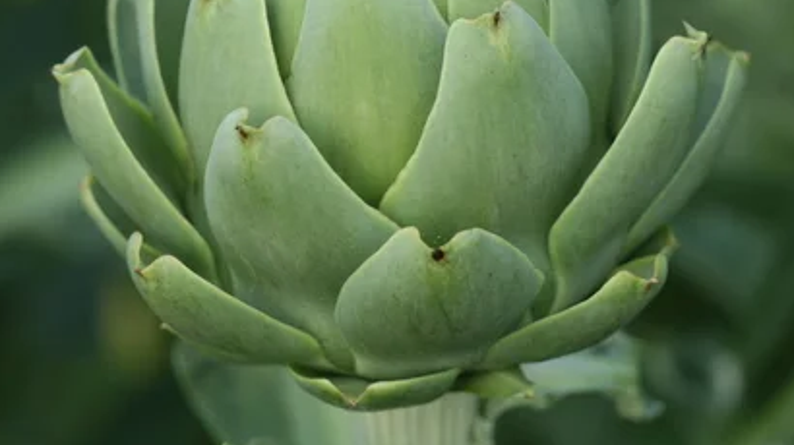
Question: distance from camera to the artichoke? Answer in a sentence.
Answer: The artichoke sits 39.3 cm from the camera.

